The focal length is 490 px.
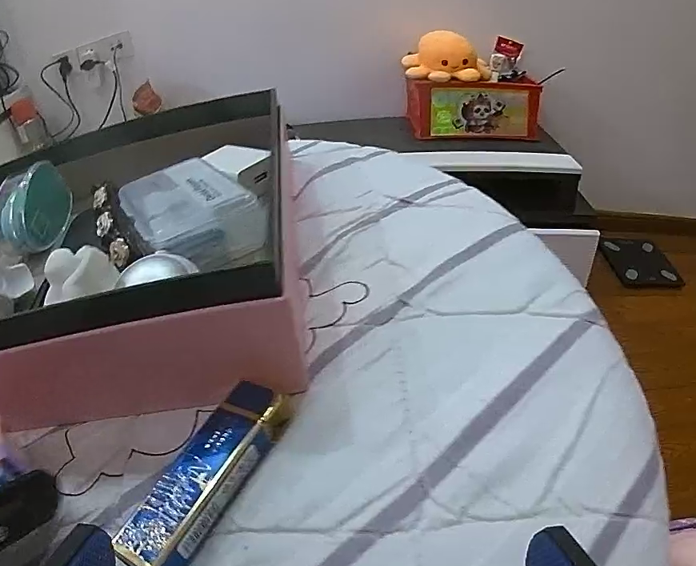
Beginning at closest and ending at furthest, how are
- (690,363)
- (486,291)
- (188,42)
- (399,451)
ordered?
(399,451) → (486,291) → (690,363) → (188,42)

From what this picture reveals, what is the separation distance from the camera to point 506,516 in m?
0.137

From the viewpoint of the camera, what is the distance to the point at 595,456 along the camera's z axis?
0.152 metres

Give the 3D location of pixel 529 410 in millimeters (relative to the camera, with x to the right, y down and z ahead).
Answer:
(68, 45, 171)

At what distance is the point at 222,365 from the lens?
0.576 feet

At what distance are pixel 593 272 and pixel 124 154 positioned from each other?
4.637 ft

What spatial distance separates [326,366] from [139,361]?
0.074 m

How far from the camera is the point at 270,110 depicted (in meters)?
0.347

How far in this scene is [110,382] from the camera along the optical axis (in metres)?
0.173

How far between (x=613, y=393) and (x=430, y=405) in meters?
0.077

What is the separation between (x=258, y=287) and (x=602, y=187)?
1.702 meters

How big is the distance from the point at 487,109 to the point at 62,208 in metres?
1.101

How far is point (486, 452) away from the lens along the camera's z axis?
0.517ft

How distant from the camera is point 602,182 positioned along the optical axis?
1538 millimetres

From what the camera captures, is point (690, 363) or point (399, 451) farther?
point (690, 363)

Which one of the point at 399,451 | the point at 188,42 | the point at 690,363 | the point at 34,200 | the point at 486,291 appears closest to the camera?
the point at 399,451

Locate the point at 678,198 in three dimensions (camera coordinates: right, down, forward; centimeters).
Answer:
(124.1, -39.2, 155.6)

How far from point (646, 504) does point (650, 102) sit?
1670 millimetres

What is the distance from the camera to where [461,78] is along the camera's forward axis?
3.705 ft

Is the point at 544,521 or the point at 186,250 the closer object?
the point at 544,521

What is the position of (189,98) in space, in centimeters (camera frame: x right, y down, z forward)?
(-44.8, -56.2, 133.7)

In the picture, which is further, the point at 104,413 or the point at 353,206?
the point at 353,206

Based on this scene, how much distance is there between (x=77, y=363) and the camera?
0.543 feet
